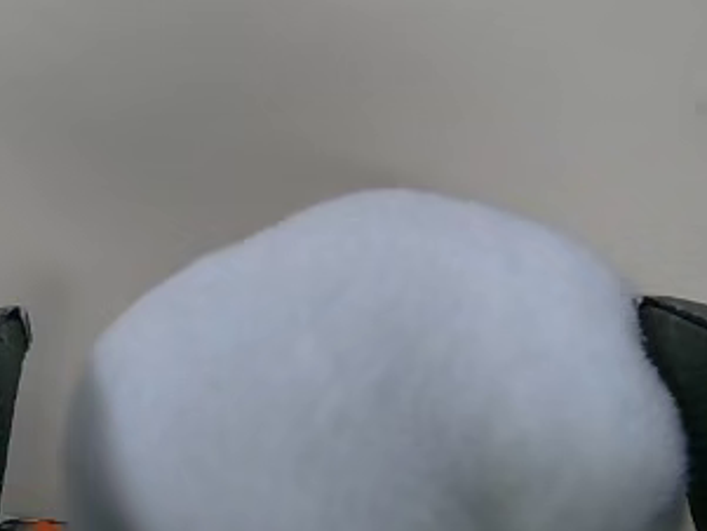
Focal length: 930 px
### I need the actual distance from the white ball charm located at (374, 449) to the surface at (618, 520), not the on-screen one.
2.3 cm

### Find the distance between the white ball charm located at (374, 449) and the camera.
8.8 cm

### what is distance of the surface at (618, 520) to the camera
8.9 cm

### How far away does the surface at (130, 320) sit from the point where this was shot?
9.8 cm

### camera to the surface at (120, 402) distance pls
9.0 cm

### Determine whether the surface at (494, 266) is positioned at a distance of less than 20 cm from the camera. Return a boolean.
true

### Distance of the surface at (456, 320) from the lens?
9.1 cm

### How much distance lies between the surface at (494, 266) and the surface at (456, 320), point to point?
0.8 cm

